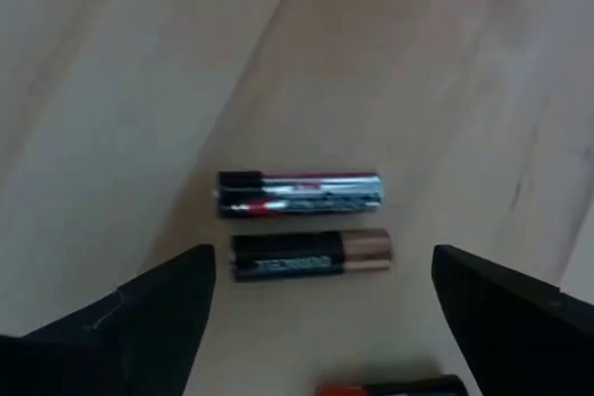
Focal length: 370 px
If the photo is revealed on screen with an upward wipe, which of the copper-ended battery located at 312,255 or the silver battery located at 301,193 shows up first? The copper-ended battery.
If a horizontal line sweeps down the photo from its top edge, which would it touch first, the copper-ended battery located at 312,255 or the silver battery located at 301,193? The silver battery.
